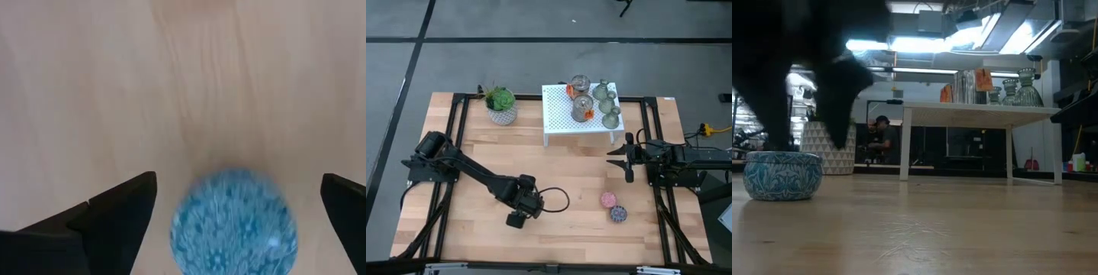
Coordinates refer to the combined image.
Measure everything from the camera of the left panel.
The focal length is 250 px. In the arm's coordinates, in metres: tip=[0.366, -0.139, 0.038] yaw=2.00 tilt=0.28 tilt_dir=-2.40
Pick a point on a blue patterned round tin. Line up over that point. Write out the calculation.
Blue patterned round tin: at (234, 224)
Going straight down, the gripper lands at: (237, 173)
Offset right in the picture ≈ -0.002 m
Offset up in the picture ≈ -0.021 m
Picture right, in the arm's axes = (cos(yaw), sin(yaw)) = (cos(2.00), sin(2.00)) = (-0.416, 0.909)
Picture up, in the arm's axes = (-sin(yaw), cos(yaw)) = (-0.909, -0.416)
Move = offset right × picture right + offset up × picture up = -0.002 × (-0.416, 0.909) + (-0.021) × (-0.909, -0.416) = (0.020, 0.007) m
New position = tip + move = (0.366, -0.139) + (0.020, 0.007) = (0.386, -0.132) m
Distance to move = √(0.020² + 0.007²) = 0.021 m
Already lined up (within 0.02 m)? 0.021 ≥ 0.02, so no
